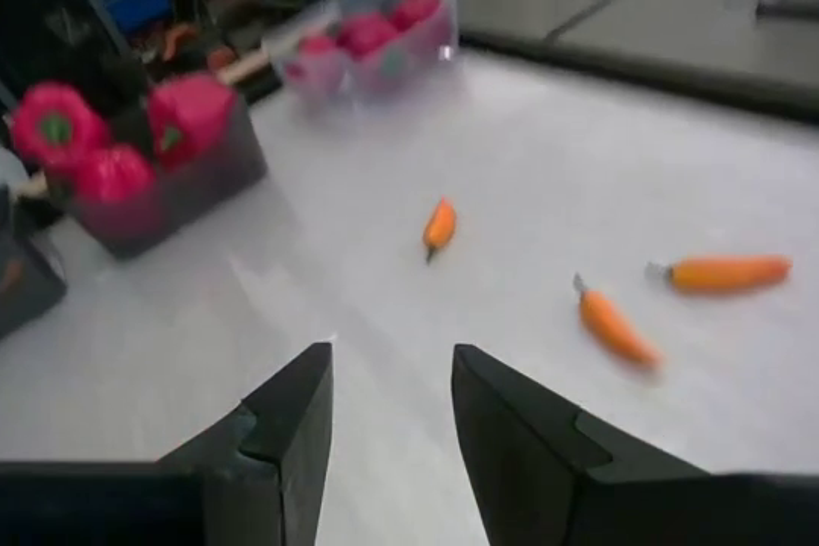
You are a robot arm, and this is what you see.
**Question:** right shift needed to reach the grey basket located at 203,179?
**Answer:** No.

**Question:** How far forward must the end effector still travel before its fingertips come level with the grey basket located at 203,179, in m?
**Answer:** Approx. 0.370 m.

